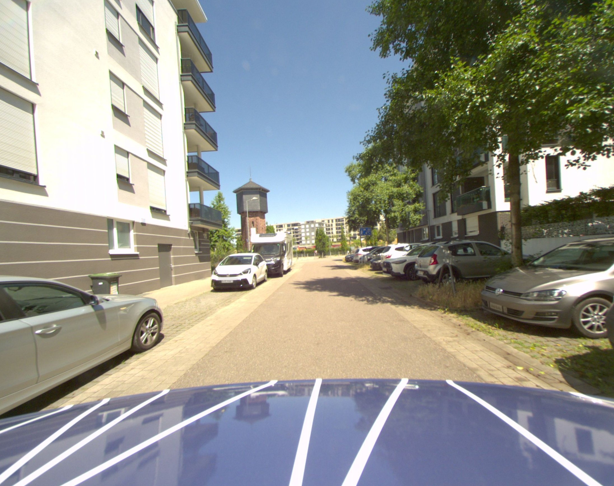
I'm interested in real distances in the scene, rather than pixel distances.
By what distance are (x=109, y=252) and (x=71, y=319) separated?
26.0ft

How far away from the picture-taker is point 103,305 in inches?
169

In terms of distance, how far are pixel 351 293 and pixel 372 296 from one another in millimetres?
904

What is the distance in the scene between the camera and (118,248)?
10.2 m

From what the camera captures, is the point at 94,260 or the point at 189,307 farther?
the point at 94,260

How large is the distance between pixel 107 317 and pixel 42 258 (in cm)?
591

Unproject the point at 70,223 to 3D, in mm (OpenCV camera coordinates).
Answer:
(-7221, -594, 8229)

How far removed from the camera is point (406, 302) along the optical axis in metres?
7.60

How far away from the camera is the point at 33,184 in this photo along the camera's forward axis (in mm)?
7387

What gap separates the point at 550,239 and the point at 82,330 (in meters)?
16.0

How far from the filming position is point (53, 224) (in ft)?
25.3

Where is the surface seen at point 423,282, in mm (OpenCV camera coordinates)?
(4572, 1549, 9620)

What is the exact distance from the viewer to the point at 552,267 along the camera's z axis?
15.5 feet

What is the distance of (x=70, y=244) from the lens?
26.8ft

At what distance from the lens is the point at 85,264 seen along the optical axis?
8577mm

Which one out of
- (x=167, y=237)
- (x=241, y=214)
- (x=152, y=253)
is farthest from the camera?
(x=241, y=214)

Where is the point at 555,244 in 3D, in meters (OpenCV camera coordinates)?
(11.22, 0.09, 10.87)

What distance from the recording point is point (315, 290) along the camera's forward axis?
1040 centimetres

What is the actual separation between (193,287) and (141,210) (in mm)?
4351

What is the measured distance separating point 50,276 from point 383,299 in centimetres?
975

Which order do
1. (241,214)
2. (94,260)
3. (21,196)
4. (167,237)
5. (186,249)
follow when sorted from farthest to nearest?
(241,214) > (186,249) > (167,237) > (94,260) > (21,196)

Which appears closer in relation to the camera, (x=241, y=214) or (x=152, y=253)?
(x=152, y=253)

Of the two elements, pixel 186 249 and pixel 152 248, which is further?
pixel 186 249
